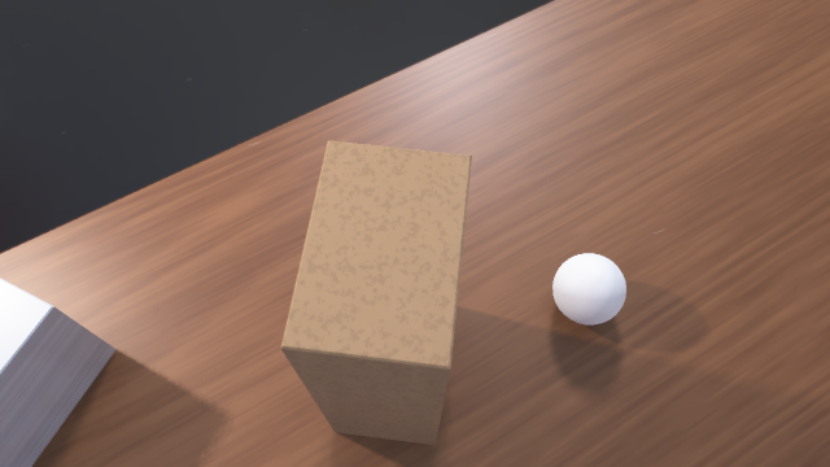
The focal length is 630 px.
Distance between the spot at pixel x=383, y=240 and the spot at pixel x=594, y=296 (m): 0.17 m
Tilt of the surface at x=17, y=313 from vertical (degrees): 90°
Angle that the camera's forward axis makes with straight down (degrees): 27°
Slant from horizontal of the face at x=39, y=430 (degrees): 90°
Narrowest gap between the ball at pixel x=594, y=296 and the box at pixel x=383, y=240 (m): 0.06 m
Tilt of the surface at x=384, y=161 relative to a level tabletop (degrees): 0°
